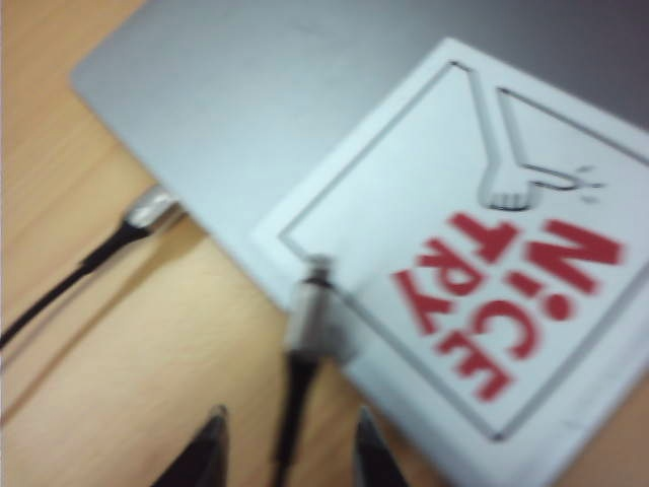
I need to point straight at the red-and-white sticker near [477, 285]. How much left/right, how much up/down? Measure in centimetres. -> right by 4.4 centimetres and up by 1.6 centimetres
Forward distance along the approach axis, fingertips to the red-and-white sticker near [477, 285]? Measure in centimetres. -> ~2.9 centimetres
